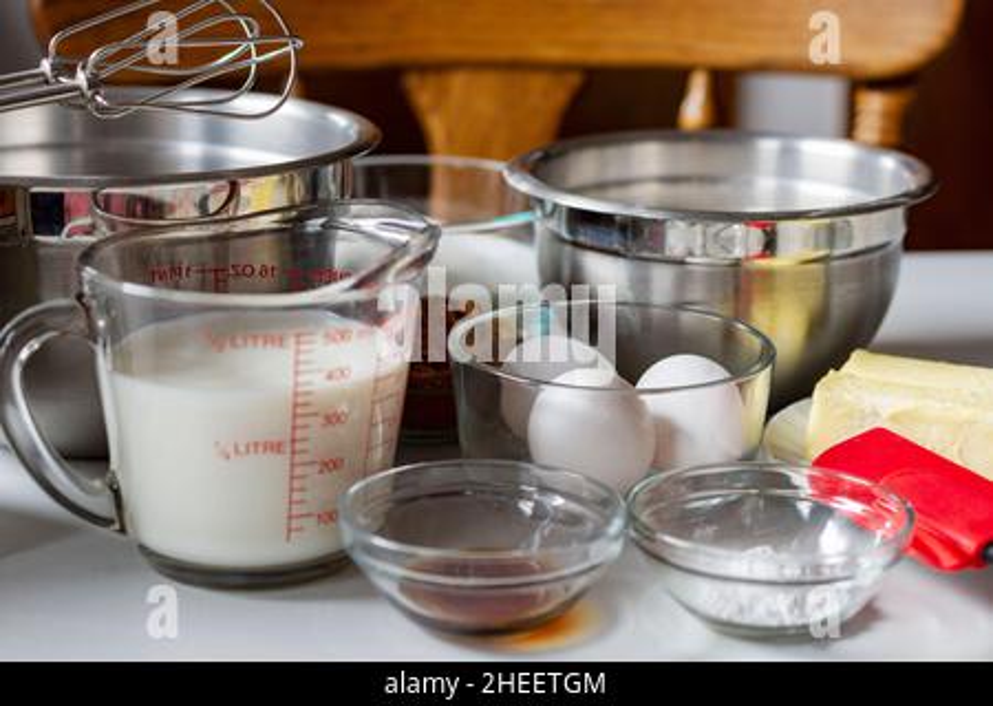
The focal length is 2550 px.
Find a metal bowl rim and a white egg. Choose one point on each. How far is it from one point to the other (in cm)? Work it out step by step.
Metal bowl rim: at (605, 206), depth ~ 105.7 cm
White egg: at (592, 429), depth ~ 96.1 cm
Difference across the image ~ 9.0 cm
Depth difference = 105.7 - 96.1 = 9.6 cm
Distance = sqrt(difference across the image**2 + depth difference**2) = sqrt(9.0**2 + 9.6**2) = 13.2 cm
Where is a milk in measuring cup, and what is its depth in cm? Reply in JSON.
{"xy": [250, 431], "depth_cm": 89.2}
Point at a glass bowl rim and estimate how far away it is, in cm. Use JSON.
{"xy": [676, 309], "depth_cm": 104.8}
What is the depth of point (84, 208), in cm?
97.1
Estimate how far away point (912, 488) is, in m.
0.954
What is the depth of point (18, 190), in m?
0.972
